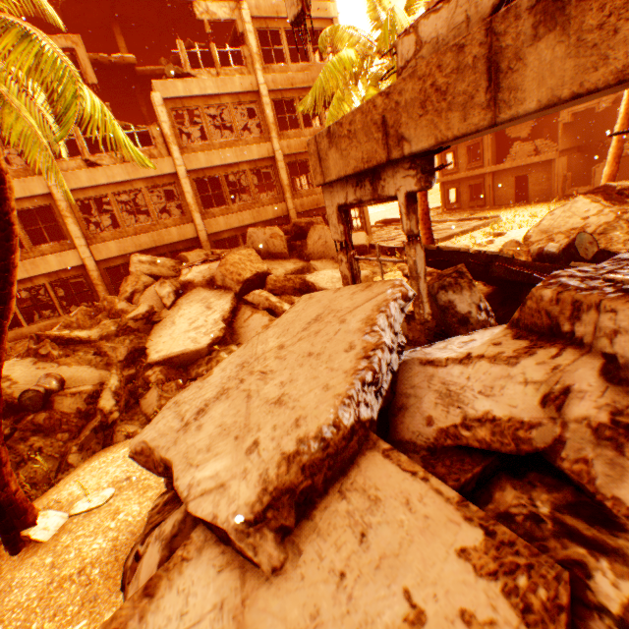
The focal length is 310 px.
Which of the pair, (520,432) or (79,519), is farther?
(79,519)

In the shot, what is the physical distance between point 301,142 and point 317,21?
19.6ft

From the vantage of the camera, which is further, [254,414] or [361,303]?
[361,303]

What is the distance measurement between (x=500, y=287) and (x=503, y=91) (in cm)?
579

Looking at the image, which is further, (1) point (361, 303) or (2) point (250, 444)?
(1) point (361, 303)

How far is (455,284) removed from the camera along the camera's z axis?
4.20 m

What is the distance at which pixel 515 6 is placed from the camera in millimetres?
2035

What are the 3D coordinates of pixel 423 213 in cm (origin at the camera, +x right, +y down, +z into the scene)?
(417, -387, 1207)

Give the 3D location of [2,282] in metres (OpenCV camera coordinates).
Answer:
(-4.21, -0.43, 4.24)

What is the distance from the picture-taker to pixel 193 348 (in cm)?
857

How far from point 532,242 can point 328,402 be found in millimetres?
7966

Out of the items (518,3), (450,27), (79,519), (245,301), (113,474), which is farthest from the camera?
(245,301)

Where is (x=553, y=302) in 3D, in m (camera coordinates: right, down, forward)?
(1.95, -0.10, 2.56)

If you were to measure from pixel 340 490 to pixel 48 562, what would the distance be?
4.11 meters

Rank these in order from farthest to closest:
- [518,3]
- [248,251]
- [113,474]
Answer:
[248,251] → [113,474] → [518,3]

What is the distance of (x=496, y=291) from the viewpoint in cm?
719

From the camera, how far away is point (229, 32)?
844 inches

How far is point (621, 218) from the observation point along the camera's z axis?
669cm

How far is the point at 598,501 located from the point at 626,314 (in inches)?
48.0

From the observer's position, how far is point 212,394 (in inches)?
134

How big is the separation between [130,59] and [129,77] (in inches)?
103

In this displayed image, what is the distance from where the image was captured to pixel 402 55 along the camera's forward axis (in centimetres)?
299

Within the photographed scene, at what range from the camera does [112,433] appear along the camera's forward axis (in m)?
6.86
